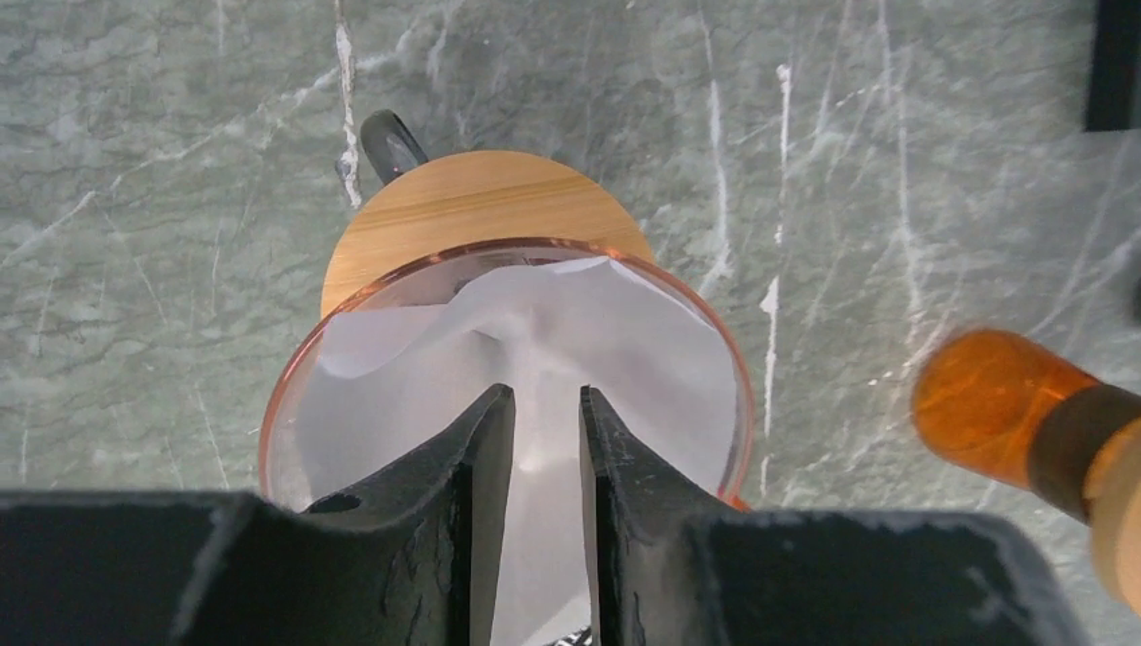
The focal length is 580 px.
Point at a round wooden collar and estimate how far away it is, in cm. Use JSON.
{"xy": [476, 195], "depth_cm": 19.2}
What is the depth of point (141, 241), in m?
0.279
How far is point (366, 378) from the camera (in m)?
0.118
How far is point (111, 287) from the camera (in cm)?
28.2
